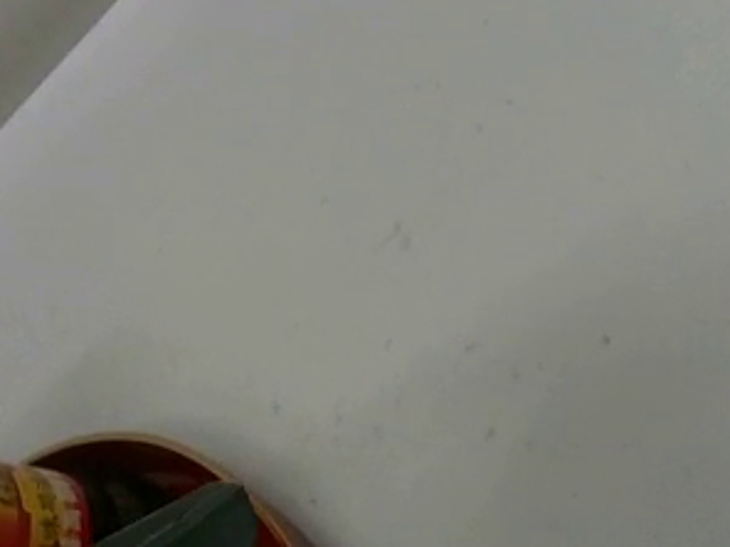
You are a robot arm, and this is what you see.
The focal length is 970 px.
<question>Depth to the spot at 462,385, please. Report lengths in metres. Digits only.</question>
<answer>0.301</answer>
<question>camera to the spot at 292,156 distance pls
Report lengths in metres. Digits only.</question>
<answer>0.394</answer>
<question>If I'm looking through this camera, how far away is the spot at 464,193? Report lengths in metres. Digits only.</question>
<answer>0.327</answer>
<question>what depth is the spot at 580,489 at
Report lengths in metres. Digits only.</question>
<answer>0.261</answer>
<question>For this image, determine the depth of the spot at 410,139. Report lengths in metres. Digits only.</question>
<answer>0.353</answer>
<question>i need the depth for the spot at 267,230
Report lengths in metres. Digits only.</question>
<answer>0.390</answer>
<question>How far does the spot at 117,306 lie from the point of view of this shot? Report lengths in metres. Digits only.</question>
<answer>0.441</answer>
